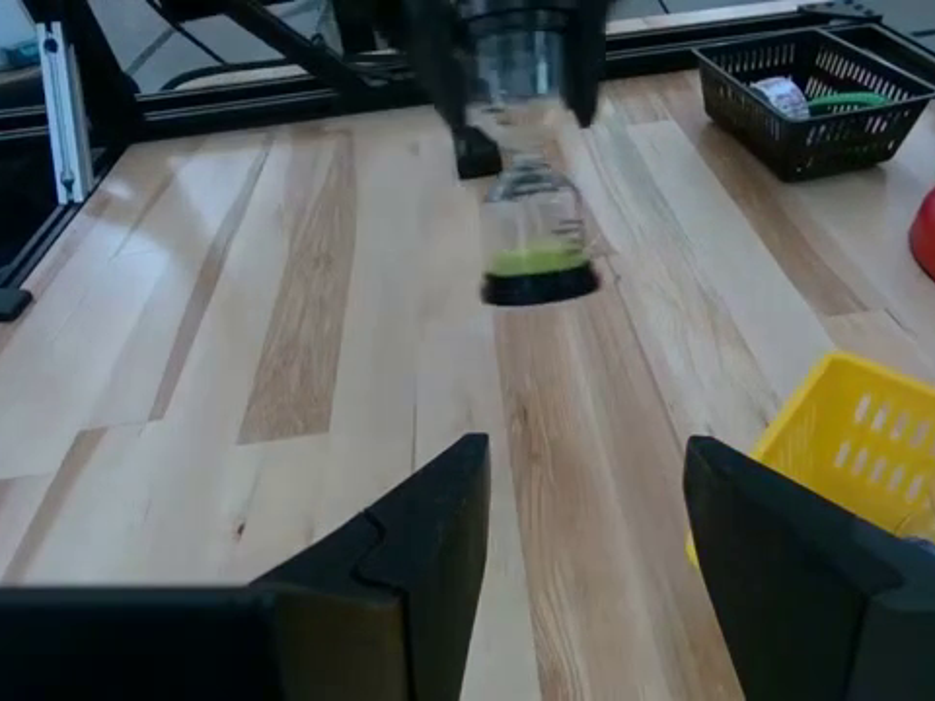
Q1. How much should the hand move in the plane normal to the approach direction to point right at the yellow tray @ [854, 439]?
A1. Right by 11.9 cm; down by 6.5 cm.

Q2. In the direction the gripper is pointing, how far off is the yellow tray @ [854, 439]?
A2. 13.0 cm.

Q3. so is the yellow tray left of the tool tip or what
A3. No.

